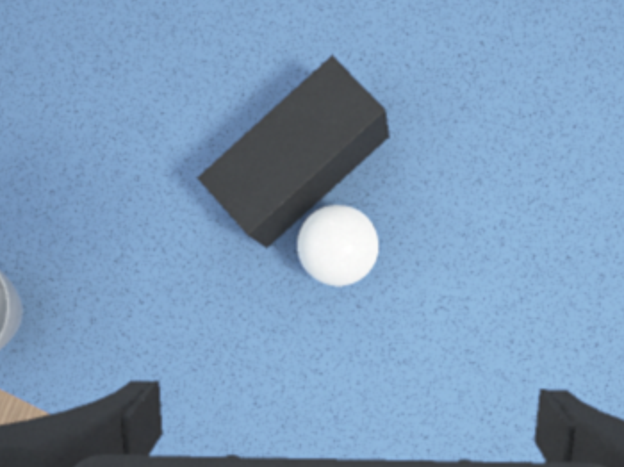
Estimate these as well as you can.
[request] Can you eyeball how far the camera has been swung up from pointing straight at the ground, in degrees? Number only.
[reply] 16
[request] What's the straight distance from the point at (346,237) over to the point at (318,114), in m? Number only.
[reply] 0.105
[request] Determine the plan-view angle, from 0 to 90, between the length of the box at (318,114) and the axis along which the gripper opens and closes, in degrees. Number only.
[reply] 43
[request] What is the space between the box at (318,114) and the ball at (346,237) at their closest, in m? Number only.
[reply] 0.016
